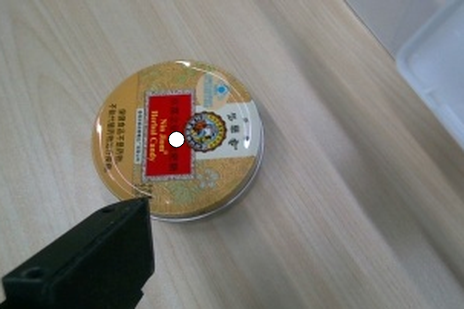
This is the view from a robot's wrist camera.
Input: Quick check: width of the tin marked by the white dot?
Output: 7.0 centimeters
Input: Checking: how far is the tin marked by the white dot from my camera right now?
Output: 13.7 centimeters
